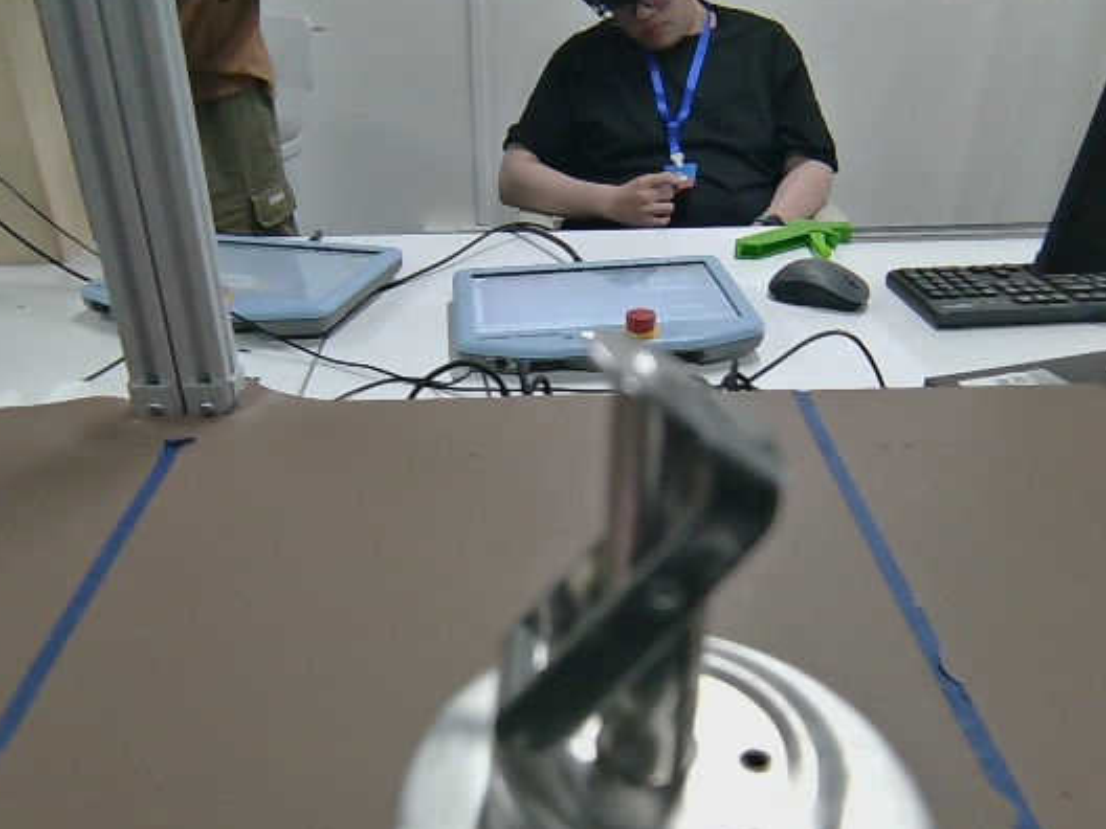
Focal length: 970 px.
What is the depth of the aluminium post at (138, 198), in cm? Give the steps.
True size ≈ 6.7 cm
Endpoints: (88, 210), (207, 182)
Apparent size = sqrt((207 - 88)^2 + (210 - 182)^2) = 122 px
Distance = focal length * true size / apparent size = 970 * 6.7 / 122 = 53.3 cm
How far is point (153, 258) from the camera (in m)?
0.56
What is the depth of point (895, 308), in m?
1.03
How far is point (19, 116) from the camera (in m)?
1.13
